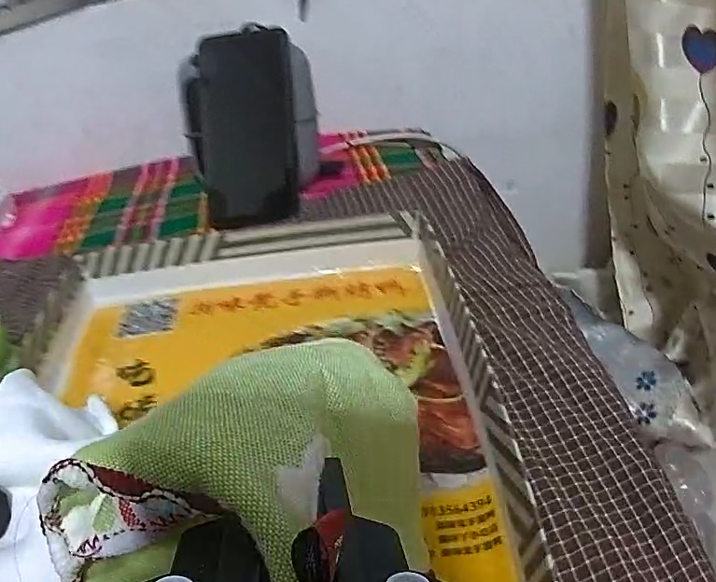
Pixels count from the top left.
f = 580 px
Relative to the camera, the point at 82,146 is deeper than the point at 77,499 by 49.2 centimetres.
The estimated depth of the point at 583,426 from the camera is 25.5 centimetres.
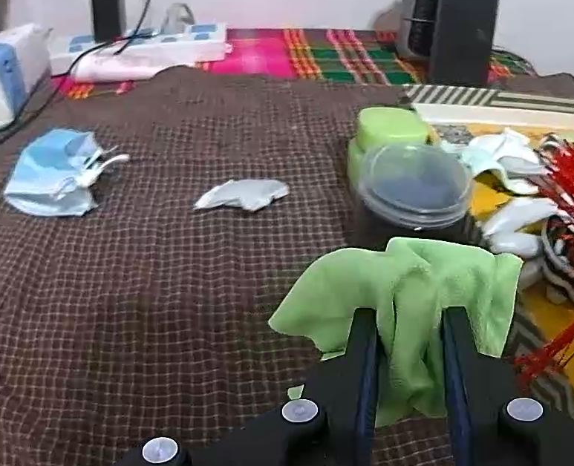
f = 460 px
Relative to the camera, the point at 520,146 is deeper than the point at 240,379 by 12.7 centimetres.
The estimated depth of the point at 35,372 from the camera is 22.0 centimetres.
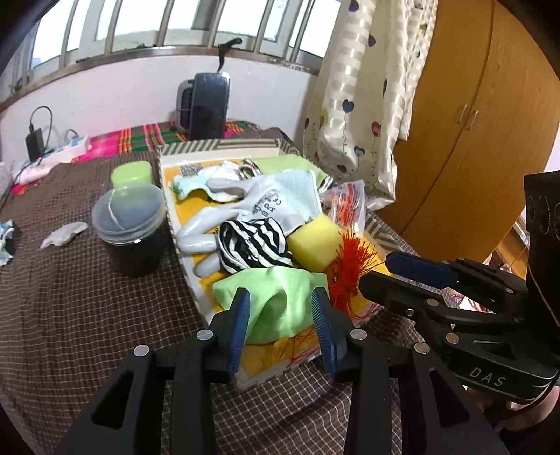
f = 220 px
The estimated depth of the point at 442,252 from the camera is 77.5 centimetres.
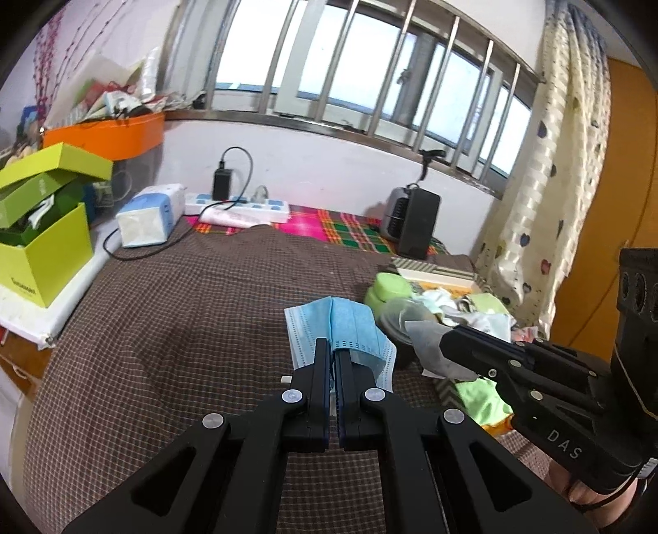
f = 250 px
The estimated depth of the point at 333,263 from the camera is 43.0 centimetres.
